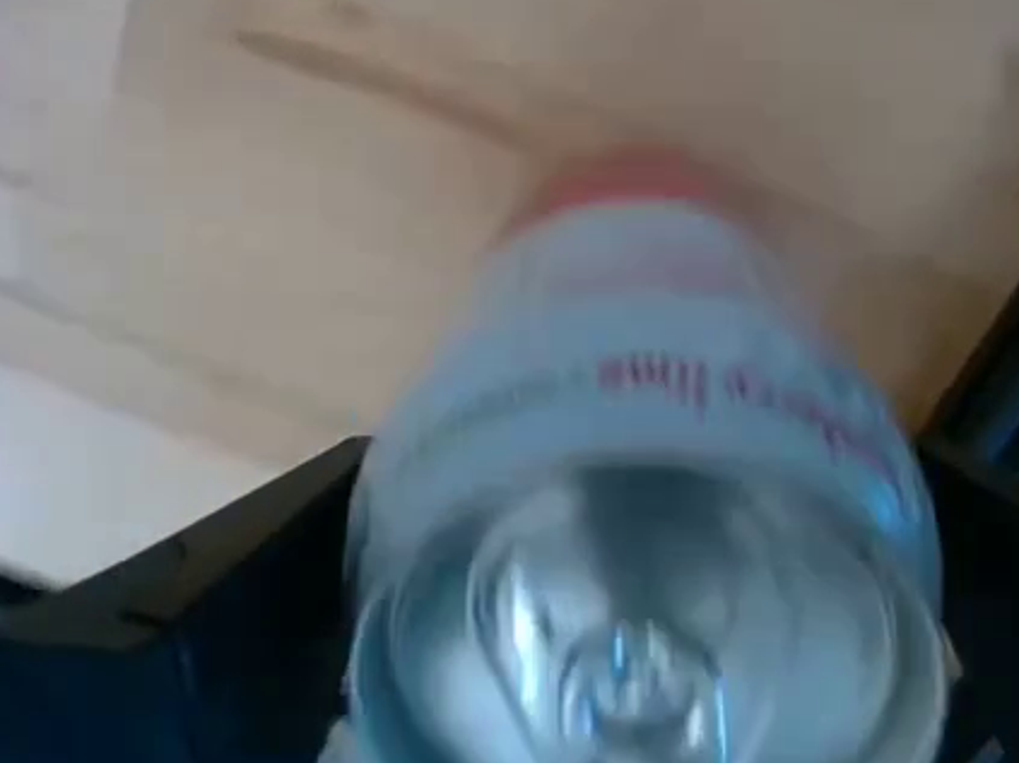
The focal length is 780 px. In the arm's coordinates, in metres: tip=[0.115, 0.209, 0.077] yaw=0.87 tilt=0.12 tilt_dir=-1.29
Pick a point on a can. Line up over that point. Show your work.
Can: pixel (644, 554)
Going straight down, the gripper lands at: (661, 469)
Offset right in the picture ≈ -0.002 m
Offset up in the picture ≈ 0.012 m, after correcting for the viewing angle (in raw pixels, the point is below the landing spot)
Picture right, in the arm's axes = (cos(yaw), sin(yaw)) = (cos(0.87), sin(0.87)) = (0.645, 0.764)
Picture up, in the arm's axes = (-sin(yaw), cos(yaw)) = (-0.764, 0.645)
Move = offset right * picture right + offset up * picture up = -0.002 * (0.645, 0.764) + 0.012 * (-0.764, 0.645) = (-0.010, 0.006) m
Target = tip + move = (0.115, 0.209) + (-0.010, 0.006) = (0.105, 0.215) m
Length of the move = sqrt((-0.010)^2 + 0.006^2) = 0.012 m
Lined up already (within 0.02 m)? 0.012 < 0.02, so yes
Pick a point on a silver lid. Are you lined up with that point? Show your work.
Silver lid: pixel (661, 619)
Going straight down, the gripper lands at: (661, 469)
Offset right in the picture ≈ 0.000 m
Offset up in the picture ≈ 0.006 m, after correcting for the viewing angle (in raw pixels, the point is below the landing spot)
Picture right, in the arm's axes = (cos(yaw), sin(yaw)) = (cos(0.87), sin(0.87)) = (0.645, 0.764)
Picture up, in the arm's axes = (-sin(yaw), cos(yaw)) = (-0.764, 0.645)
Move = offset right * picture right + offset up * picture up = 0.000 * (0.645, 0.764) + 0.006 * (-0.764, 0.645) = (-0.005, 0.004) m
Target = tip + move = (0.115, 0.209) + (-0.005, 0.004) = (0.110, 0.213) m
Length of the move = sqrt((-0.005)^2 + 0.004^2) = 0.006 m
Lined up (within 0.02 m)? 0.006 < 0.02, so yes
